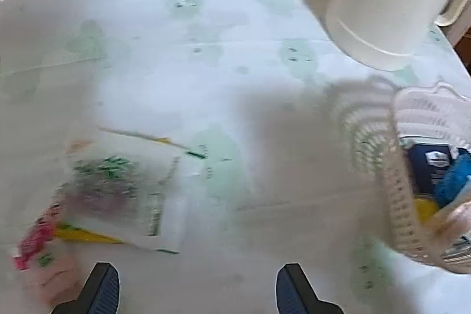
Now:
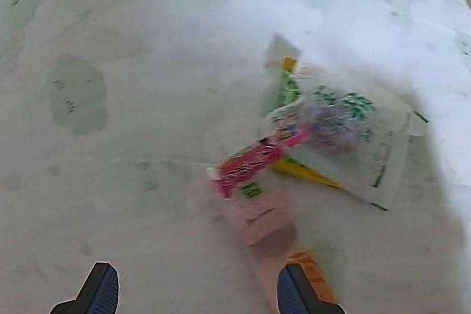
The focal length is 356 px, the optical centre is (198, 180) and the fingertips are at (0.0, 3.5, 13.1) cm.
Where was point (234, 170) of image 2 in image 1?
[25, 247]
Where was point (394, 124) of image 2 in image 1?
[158, 173]
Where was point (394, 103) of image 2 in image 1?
[159, 152]
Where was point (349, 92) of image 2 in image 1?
[106, 158]
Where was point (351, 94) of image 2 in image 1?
[107, 159]
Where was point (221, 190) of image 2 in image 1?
[19, 264]
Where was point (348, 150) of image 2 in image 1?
[114, 210]
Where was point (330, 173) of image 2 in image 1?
[110, 232]
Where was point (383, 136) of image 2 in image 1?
[151, 187]
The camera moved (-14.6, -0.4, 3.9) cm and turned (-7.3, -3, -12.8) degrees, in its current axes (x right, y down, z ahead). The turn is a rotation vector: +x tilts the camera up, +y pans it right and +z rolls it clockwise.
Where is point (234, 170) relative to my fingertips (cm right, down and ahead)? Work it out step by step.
Match in image 1: (25, 247)
Lens distortion: too large to triangulate
Depth by eye ≈ 21.8 cm
Right of the camera = (x - centre x) * depth / focal length = (234 - 198) * 21.8 / 356 = 2.2 cm
Down from the camera = (y - centre y) * depth / focal length = (170 - 180) * 21.8 / 356 = -0.6 cm
Offset = (right, down, depth) - fingertips = (2.2, -0.6, 21.8) - (0.0, 3.5, 13.1) = (2.2, -4.1, 8.7) cm
Between the fingers? no
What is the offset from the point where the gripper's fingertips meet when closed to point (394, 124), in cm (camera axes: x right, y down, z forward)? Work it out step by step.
Match in image 1: (158, 173)
Lens distortion: too large to triangulate
Depth by eye ≈ 21.8 cm
Right of the camera ≈ 13.6 cm
Down from the camera ≈ -3.9 cm
Offset = (right, down, depth) - fingertips = (13.6, -3.9, 21.8) - (0.0, 3.5, 13.1) = (13.6, -7.4, 8.7) cm
Between the fingers? no
